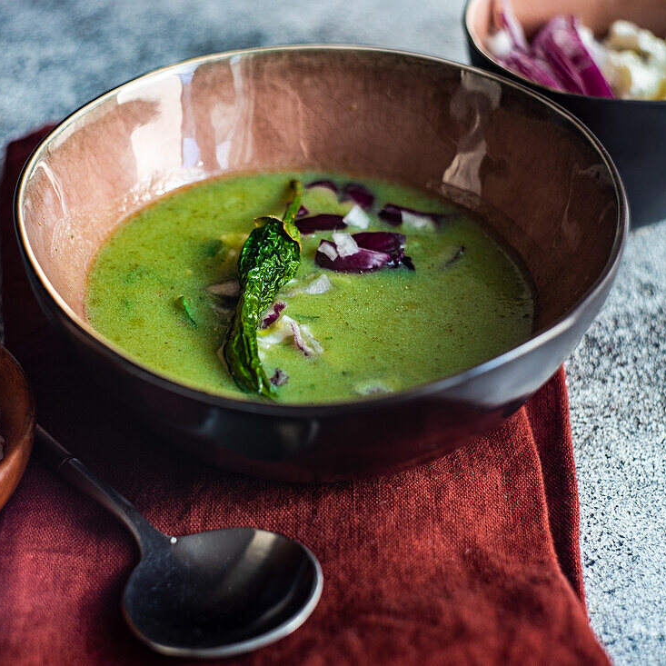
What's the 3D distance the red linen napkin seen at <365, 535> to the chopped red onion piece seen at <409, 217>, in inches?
Roughly 5.1 inches in a straight line.
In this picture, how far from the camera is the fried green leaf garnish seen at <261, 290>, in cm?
Approximately 41.5 centimetres.
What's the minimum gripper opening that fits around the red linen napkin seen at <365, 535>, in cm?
I'd put it at 15.1 centimetres.
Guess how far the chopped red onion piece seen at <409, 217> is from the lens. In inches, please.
Estimated at 18.2 inches.
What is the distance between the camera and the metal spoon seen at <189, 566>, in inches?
Somewhere near 14.2 inches.
